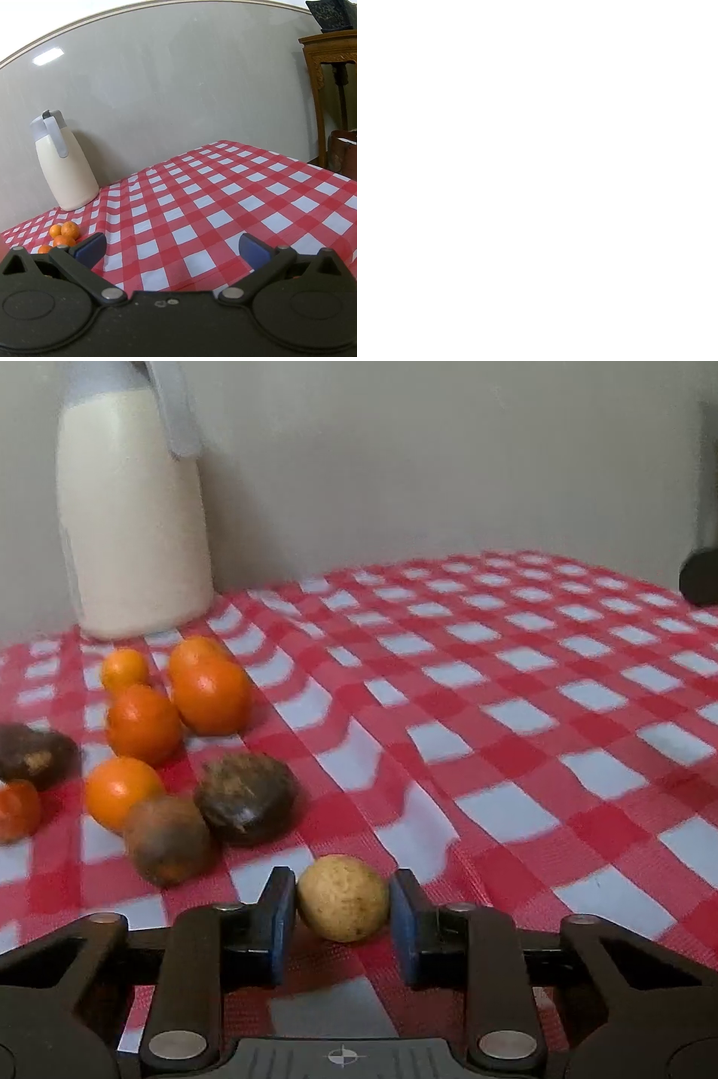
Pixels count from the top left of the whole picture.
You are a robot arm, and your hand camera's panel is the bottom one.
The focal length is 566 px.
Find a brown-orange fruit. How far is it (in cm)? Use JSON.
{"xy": [167, 839], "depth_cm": 18.3}
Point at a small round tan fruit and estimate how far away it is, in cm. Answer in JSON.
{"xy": [343, 895], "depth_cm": 14.2}
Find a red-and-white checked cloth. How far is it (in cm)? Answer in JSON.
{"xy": [568, 754], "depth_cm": 25.1}
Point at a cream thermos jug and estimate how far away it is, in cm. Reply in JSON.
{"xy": [133, 498], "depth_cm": 39.3}
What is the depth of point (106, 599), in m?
0.43
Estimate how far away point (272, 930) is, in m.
0.10
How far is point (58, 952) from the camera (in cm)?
8.3
